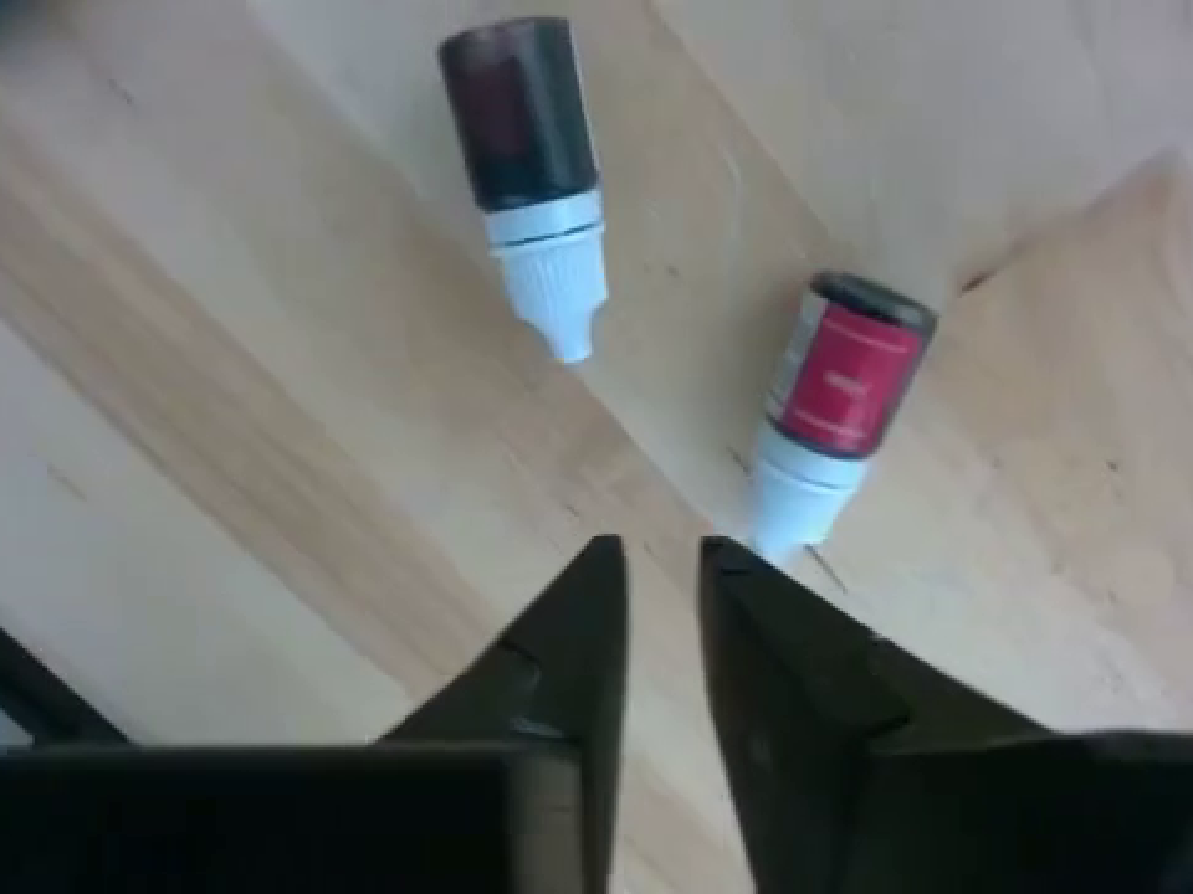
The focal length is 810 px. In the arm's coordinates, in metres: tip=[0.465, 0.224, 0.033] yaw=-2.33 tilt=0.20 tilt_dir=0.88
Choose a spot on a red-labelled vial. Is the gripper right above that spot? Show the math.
Red-labelled vial: at (833, 393)
Spot straight below the gripper: (699, 474)
Offset right in the image ≈ 0.020 m
Offset up in the image ≈ 0.021 m
Image right, in the arm's axes = (cos(yaw), sin(yaw)) = (cos(-2.33), sin(-2.33)) = (-0.688, -0.725)
Image up, in the arm's axes = (-sin(yaw), cos(yaw)) = (0.725, -0.688)
Move = offset right * image right + offset up * image up = 0.020 * (-0.688, -0.725) + 0.021 * (0.725, -0.688) = (0.001, -0.029) m
New position = tip + move = (0.465, 0.224) + (0.001, -0.029) = (0.466, 0.195) m
Distance to move = sqrt(0.001^2 + (-0.029)^2) = 0.029 m
Lined up (within 0.02 m)? 0.029 >= 0.02, so no
